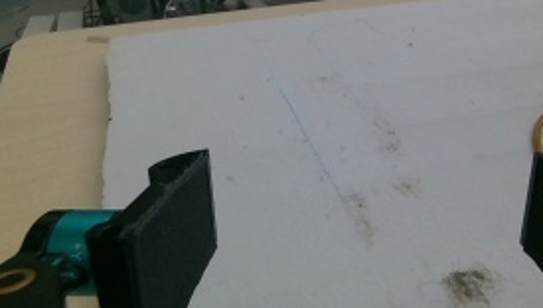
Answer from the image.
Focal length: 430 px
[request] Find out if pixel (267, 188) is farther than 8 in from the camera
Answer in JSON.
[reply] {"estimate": true}
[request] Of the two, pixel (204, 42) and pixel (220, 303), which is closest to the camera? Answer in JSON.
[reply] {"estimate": "pixel (220, 303)"}
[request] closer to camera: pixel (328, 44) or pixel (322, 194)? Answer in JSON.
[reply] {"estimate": "pixel (322, 194)"}
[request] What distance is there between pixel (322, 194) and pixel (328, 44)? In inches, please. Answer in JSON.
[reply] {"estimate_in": 7.8}
